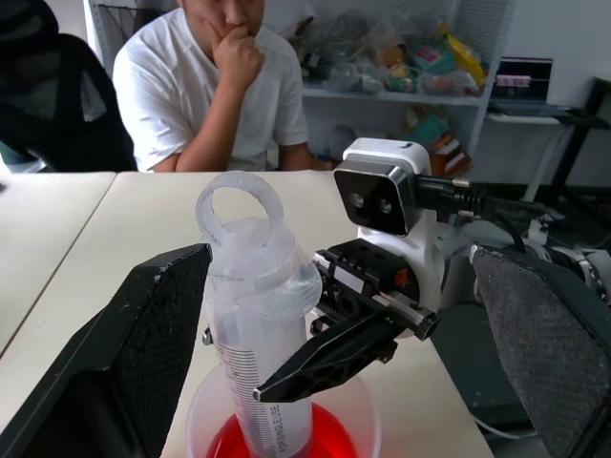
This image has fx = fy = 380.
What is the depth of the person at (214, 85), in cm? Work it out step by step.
Actual span ≈ 44.2 cm
Endpoints: (115, 85), (303, 85)
Span in pixels = 303 - 115 = 188 px
Distance = focal length · actual span / span in pixels = 380 · 44.2 / 188 = 89.3 cm
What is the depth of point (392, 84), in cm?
147.9
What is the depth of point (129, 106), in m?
0.775
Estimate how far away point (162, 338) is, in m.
0.071
